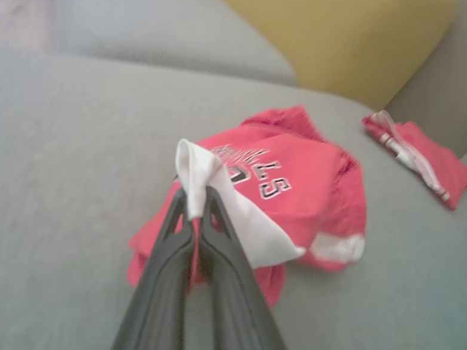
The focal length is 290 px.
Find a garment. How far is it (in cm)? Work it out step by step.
Pixel: (447, 176)
Edges: (378, 112), (463, 191)
Size in pixels = √((463 − 378)² + (191 − 112)²) = 116 px
Physical size ≈ 17.5 cm
Depth = focal length × physical size ÷ size in pixels = 290 × 17.5 ÷ 116 = 43.8 cm
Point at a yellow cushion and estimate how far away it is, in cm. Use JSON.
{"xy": [351, 4], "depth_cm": 69.9}
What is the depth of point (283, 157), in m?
0.209
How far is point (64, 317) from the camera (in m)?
0.158
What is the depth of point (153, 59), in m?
0.571
